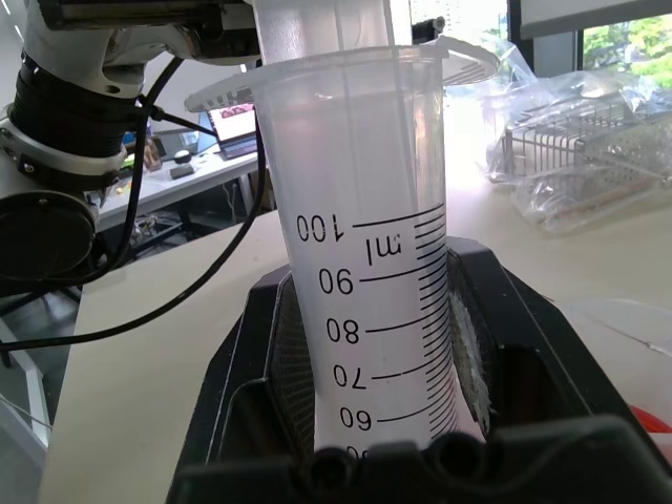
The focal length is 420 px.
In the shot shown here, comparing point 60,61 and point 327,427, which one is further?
point 60,61

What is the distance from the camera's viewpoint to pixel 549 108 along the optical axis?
0.49m

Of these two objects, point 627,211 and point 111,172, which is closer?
point 111,172

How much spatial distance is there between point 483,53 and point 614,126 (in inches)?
17.45

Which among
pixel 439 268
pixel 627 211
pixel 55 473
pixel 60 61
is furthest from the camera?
pixel 627 211

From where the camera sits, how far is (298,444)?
6.7 centimetres

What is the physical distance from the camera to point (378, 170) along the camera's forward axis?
0.230 ft

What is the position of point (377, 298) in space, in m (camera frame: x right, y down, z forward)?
(0.008, 0.009, 0.076)

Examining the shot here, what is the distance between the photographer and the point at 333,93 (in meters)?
0.07

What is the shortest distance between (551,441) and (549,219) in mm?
417

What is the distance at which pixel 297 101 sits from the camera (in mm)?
70

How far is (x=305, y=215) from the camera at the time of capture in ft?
0.25

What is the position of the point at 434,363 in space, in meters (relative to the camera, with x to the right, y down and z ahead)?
(0.021, 0.023, 0.085)

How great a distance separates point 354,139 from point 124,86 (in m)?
0.20

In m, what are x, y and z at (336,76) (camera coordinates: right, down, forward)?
(0.001, -0.028, 0.066)

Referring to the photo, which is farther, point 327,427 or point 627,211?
point 627,211

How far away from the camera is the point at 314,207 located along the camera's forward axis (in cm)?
7.4

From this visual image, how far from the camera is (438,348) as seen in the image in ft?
0.28

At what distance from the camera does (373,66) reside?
66 mm

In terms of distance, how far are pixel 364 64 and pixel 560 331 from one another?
2.05 inches

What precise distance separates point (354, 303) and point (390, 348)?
0.039 feet

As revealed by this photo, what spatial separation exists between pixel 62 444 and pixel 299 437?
31.0 centimetres

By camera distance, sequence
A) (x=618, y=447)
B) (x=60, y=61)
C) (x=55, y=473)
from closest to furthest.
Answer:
(x=618, y=447), (x=60, y=61), (x=55, y=473)
